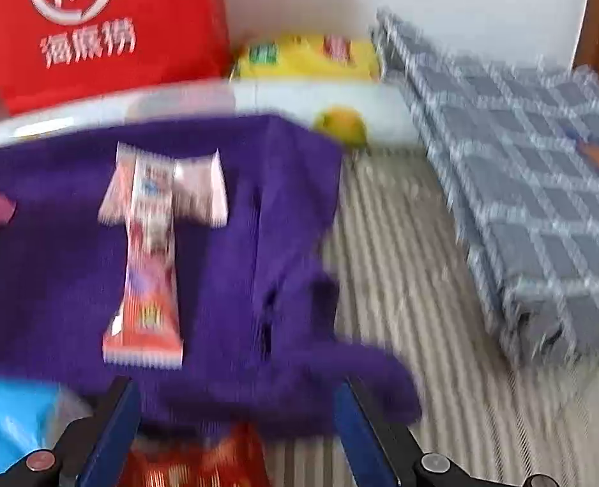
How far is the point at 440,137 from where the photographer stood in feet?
0.769

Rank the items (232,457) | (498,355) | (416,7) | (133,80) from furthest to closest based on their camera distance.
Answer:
1. (416,7)
2. (133,80)
3. (498,355)
4. (232,457)

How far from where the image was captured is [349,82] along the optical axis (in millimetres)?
300

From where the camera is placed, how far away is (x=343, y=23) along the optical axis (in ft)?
1.268

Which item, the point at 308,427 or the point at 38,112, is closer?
the point at 308,427

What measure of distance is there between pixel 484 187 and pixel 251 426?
17.0 cm

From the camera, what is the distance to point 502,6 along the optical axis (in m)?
0.361

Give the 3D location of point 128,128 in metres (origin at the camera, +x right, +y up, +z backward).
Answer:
(-0.123, 0.088, -0.264)

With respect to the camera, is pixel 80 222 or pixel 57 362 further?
pixel 80 222

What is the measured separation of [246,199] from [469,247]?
5.44 inches

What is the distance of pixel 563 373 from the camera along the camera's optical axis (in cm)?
17.2

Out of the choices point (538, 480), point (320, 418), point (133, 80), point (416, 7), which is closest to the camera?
point (538, 480)

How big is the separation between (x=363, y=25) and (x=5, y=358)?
446 mm

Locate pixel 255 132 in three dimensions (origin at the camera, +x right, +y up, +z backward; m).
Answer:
(-0.029, 0.078, -0.268)

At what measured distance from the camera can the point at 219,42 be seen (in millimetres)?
311

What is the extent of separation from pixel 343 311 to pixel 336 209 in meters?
0.075

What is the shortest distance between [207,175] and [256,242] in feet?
0.222

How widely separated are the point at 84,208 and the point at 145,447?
0.174m

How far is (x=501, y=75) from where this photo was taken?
31.0 cm

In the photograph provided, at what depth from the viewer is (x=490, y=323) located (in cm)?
19.1

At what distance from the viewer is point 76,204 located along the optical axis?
0.240 meters

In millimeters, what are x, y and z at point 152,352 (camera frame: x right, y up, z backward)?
(-67, -50, -166)

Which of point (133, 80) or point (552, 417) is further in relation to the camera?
point (133, 80)
